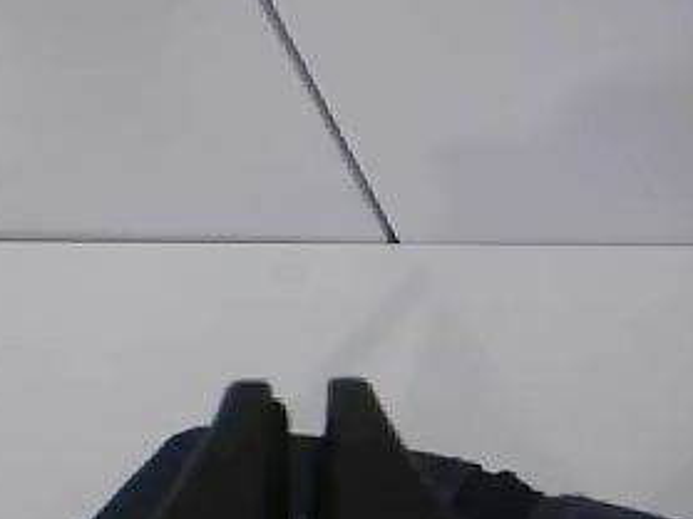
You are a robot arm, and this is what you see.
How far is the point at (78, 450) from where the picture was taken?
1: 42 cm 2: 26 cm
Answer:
1
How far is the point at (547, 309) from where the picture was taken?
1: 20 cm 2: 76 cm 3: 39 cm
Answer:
3
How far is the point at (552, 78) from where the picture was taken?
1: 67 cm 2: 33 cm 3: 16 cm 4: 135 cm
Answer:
2
